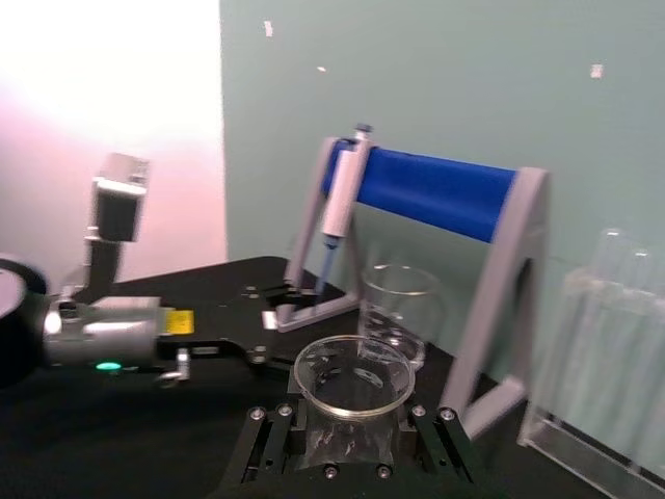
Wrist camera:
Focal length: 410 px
### As seen in the photo, which lies farther from the camera: the spot at (27, 312) or the spot at (502, 208)?
spot at (502, 208)

### The spot at (115, 327) and the spot at (499, 26): which one is nearer to the camera?
spot at (115, 327)

### Which sits in front relative to the camera, the spot at (437, 32) or the spot at (198, 28)?
spot at (437, 32)

